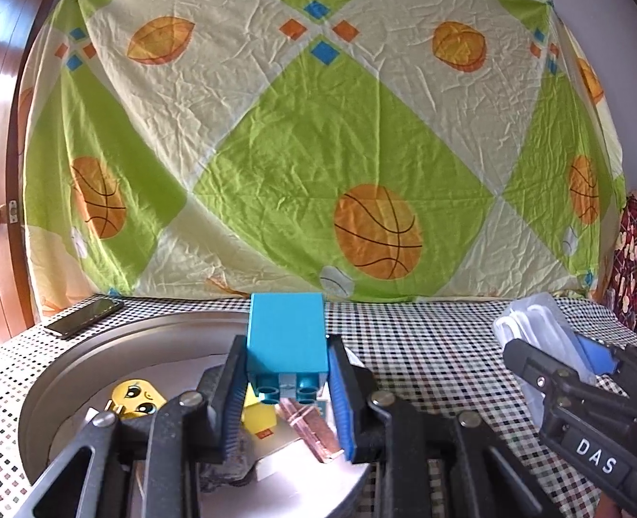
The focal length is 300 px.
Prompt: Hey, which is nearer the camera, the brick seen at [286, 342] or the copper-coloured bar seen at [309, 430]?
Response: The brick

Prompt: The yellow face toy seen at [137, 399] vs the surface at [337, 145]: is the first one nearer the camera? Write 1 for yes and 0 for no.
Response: 1

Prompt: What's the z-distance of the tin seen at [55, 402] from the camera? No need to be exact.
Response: ~14 cm

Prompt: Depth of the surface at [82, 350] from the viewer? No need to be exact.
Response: ~20 cm

